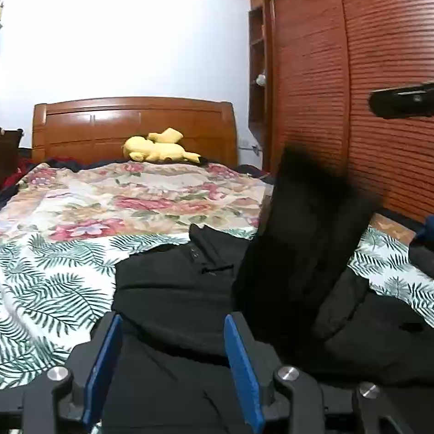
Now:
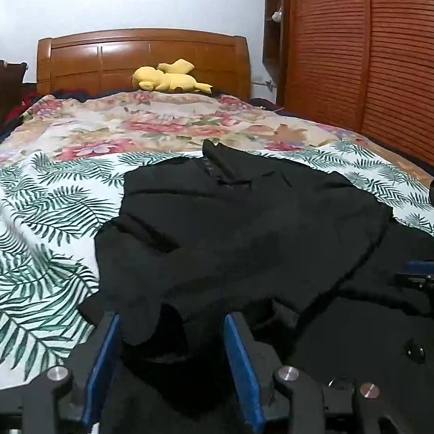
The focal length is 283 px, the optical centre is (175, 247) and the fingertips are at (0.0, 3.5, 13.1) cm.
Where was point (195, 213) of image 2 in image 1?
[181, 309]
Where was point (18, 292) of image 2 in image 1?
[25, 379]
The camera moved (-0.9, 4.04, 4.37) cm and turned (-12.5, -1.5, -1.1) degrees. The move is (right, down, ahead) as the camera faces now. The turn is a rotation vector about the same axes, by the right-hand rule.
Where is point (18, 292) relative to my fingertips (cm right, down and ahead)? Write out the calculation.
Same point in image 1: (25, 379)
Lens distortion: too large to triangulate
Depth ≈ 23.6 cm
Right of the camera ≈ -14.9 cm
Down from the camera ≈ 4.2 cm
From the fingertips = (right, down, depth) - fingertips = (-14.9, 4.2, 23.6) - (0.0, 3.5, 13.1) = (-14.9, 0.7, 10.5) cm
Is that point where the fingertips would close? no
